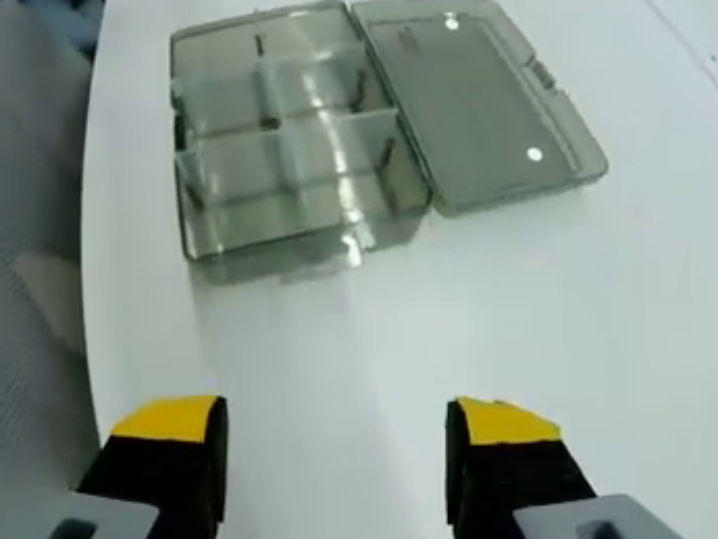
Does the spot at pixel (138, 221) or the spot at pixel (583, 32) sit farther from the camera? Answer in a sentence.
For the spot at pixel (138, 221) versus the spot at pixel (583, 32), the deeper object is the spot at pixel (583, 32).

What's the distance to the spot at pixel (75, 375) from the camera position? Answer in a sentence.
The image puts the spot at pixel (75, 375) at a depth of 220 mm.

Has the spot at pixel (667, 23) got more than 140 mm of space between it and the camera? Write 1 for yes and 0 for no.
1

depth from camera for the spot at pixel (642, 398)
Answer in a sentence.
Along the camera's viewing axis, the spot at pixel (642, 398) is 209 mm out.

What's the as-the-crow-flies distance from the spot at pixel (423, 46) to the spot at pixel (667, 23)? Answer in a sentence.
The 3D distance between the spot at pixel (423, 46) and the spot at pixel (667, 23) comes to 328 mm.

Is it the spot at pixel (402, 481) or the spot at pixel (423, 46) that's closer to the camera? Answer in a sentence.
Between the spot at pixel (402, 481) and the spot at pixel (423, 46), the one that comes first in depth is the spot at pixel (402, 481).

